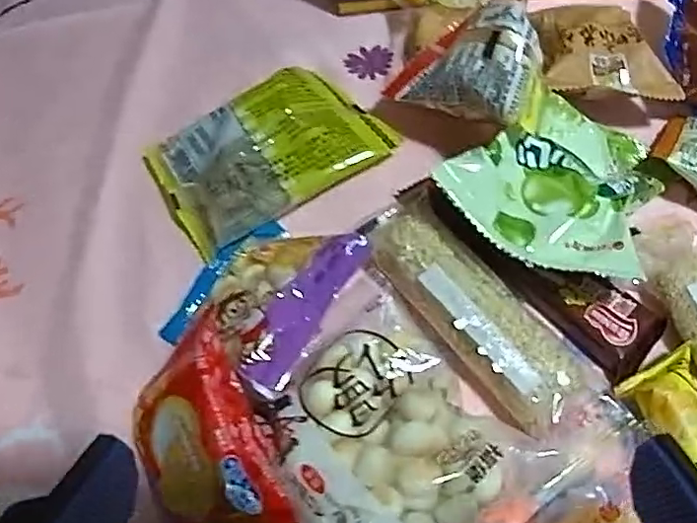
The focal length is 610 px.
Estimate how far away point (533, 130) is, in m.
0.226
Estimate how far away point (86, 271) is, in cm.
27.0
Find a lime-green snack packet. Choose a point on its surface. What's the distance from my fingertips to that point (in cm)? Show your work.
Where the fingertips would meet: pixel (378, 424), depth ~ 13.1 cm
Lime-green snack packet: pixel (291, 134), depth ~ 27.2 cm
Ahead = object depth - fingertip depth = 27.2 - 13.1 = 14.1 cm
Right of the fingertips ~ -4.0 cm
Down from the fingertips ~ -9.5 cm
Total distance = sqrt(ahead**2 + right**2 + down**2) = sqrt(14.1**2 + (-4.0)**2 + (-9.5)**2) = 17.5 cm
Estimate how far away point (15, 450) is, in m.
0.230
